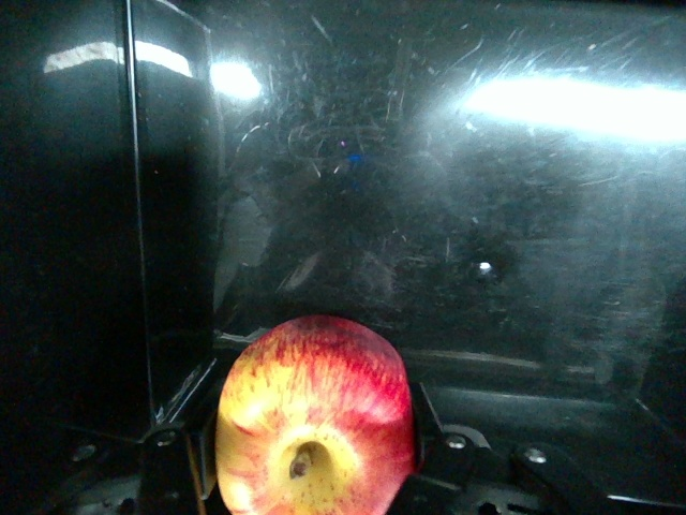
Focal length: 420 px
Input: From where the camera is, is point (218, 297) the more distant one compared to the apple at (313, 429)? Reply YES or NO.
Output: YES.
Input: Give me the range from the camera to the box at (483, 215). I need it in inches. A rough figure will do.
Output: Roughly 7 in.
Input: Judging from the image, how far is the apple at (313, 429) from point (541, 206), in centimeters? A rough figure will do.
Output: It comes to 12 cm.
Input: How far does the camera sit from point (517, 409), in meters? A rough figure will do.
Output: 0.19 m or so.
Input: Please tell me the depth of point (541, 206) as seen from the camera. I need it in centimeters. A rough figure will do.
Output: I'd estimate 17 cm.
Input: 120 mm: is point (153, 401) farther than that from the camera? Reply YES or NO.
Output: YES.
